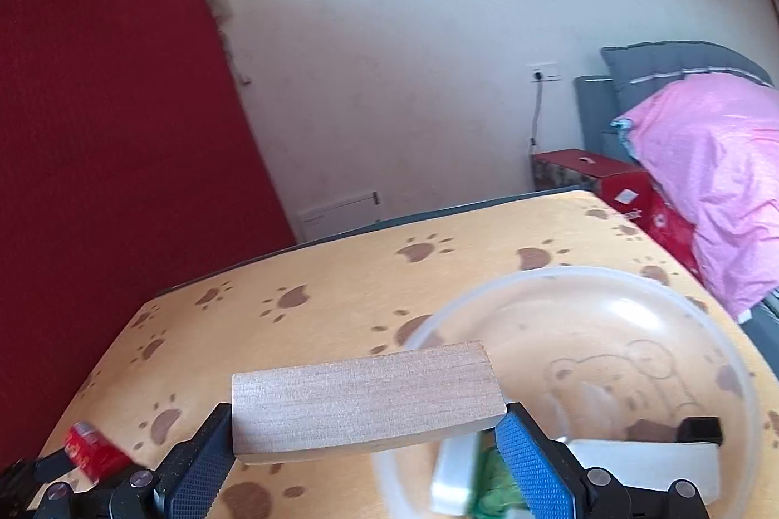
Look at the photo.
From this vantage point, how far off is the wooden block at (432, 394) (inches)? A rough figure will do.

Maybe 4 in.

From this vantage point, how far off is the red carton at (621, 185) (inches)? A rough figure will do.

Maybe 37 in.

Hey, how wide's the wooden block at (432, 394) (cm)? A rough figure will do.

I'd put it at 3 cm.

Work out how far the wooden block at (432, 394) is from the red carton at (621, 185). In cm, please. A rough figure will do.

The distance is about 129 cm.

